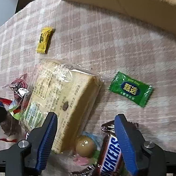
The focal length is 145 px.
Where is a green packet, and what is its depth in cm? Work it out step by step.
Position in the image: (130, 88)
Edge pixels: (126, 97), (135, 79)
Span in the image = sqrt((135 - 126)^2 + (97 - 79)^2) = 20 px
Actual span ≈ 2.2 cm
Depth = focal length * actual span / span in the image = 145 * 2.2 / 20 = 15.9 cm
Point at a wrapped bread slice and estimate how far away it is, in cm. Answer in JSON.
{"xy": [59, 100], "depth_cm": 16.6}
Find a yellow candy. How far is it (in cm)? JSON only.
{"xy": [43, 40], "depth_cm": 23.3}
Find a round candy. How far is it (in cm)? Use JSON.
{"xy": [83, 146], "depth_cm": 16.0}
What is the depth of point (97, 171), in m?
0.134
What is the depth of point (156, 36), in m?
0.152
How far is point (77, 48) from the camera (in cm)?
20.6
